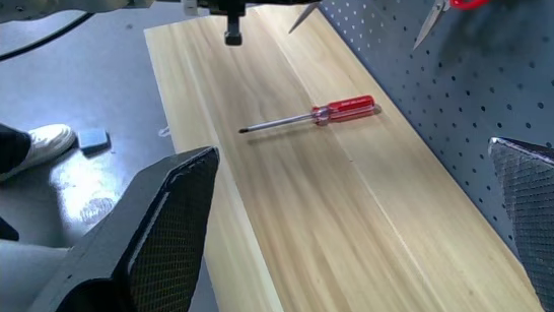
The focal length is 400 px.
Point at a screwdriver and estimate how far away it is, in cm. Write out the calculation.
Location: (350, 109)
Edges: (239, 131), (377, 103)
Span in the image = sqrt((377 - 239)^2 + (131 - 103)^2) = 141 px
True span: about 18.9 cm
Distance from the camera = focal length * true span / span in the image = 400 * 18.9 / 141 = 53.6 cm
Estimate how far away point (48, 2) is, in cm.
28.1
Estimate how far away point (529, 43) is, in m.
0.316
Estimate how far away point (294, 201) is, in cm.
43.8
